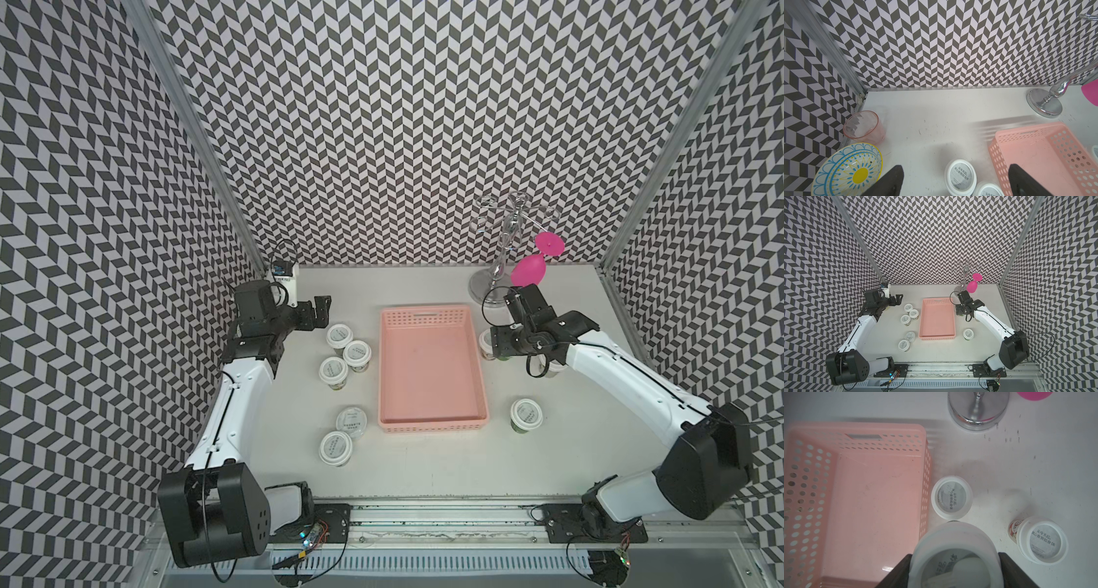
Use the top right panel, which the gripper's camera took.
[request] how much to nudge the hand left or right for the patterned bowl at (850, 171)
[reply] 0.240 metres to the left
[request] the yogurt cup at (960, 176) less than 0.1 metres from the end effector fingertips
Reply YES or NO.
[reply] NO
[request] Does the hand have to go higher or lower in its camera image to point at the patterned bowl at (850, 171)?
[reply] Down
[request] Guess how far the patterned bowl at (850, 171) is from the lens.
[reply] 0.268 metres
